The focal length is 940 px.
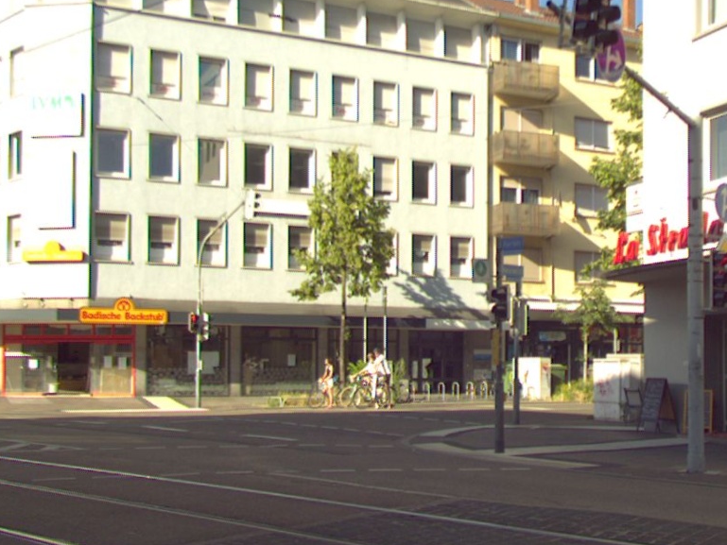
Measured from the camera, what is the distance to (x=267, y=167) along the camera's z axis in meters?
41.9

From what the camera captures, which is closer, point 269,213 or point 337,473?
point 337,473

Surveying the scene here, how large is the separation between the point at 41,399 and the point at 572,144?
82.6ft

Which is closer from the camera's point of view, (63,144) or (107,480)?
(107,480)

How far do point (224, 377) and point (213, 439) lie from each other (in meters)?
18.6

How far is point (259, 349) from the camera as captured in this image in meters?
45.8

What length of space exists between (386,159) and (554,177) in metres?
8.34

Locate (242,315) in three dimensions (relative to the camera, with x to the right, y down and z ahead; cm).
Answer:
(-465, 165, 3684)

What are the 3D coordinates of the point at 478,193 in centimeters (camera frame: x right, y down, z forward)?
(506, -335, 4121)

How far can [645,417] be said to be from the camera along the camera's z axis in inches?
893

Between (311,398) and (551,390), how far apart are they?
10.8m

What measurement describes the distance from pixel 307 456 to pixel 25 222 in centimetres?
2378

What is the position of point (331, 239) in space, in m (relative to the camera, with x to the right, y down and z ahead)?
(-1.14, -1.16, 35.25)

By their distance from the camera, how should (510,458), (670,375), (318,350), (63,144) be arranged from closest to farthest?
(510,458)
(670,375)
(63,144)
(318,350)

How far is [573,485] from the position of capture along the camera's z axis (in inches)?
463

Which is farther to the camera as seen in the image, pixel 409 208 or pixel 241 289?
pixel 409 208

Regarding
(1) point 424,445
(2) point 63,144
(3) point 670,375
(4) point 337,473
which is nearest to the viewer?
(4) point 337,473

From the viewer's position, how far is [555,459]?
15.0m

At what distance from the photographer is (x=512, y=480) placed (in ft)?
39.3

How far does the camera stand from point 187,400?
116 feet

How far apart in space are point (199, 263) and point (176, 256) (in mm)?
960

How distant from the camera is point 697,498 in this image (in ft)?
34.5

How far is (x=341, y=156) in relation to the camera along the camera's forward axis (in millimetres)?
34778
